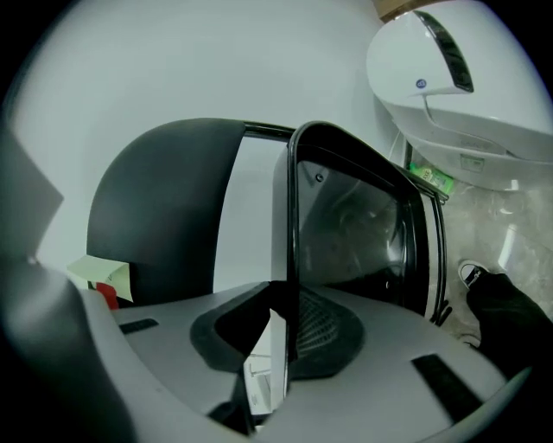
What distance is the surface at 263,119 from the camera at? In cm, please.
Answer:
roughly 26.9 cm
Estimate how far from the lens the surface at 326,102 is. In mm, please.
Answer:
roughly 289 mm
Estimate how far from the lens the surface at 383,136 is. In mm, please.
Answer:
roughly 369 mm
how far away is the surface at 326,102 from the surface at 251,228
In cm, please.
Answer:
roughly 40.8 cm
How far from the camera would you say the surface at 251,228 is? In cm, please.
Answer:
roughly 30.3 cm
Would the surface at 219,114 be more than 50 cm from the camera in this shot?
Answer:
nope
